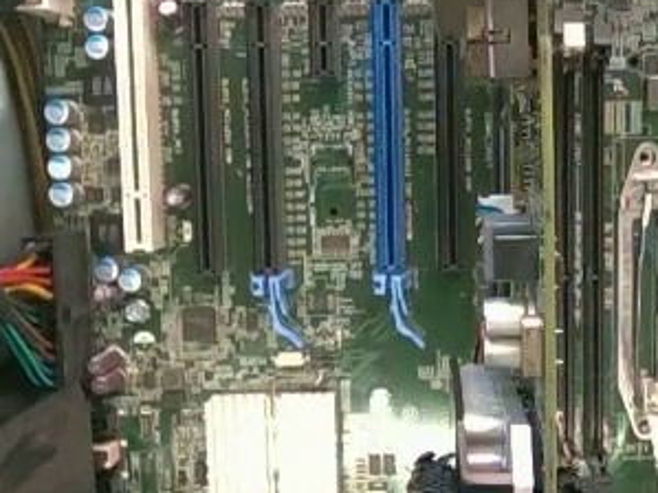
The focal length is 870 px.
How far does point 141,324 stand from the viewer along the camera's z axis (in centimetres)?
31.0

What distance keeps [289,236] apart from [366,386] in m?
0.058

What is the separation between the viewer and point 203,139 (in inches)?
11.81

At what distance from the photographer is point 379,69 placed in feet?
0.944

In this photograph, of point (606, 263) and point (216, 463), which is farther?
point (216, 463)

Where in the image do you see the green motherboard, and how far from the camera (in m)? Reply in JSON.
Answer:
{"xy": [326, 130], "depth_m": 0.295}

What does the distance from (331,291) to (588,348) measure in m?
0.091

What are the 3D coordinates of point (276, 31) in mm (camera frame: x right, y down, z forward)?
(-17, -72, 293)

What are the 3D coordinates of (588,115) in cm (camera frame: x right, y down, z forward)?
(8.7, -4.4, 28.2)

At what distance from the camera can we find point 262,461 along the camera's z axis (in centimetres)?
30.8

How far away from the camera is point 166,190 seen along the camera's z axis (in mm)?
302

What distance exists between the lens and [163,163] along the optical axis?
0.302 m

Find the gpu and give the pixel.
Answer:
(496, 463)

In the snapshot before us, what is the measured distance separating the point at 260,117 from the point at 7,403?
0.383 ft

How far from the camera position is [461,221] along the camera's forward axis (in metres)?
0.292

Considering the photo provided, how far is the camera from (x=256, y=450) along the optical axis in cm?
30.8

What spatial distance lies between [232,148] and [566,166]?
0.113m
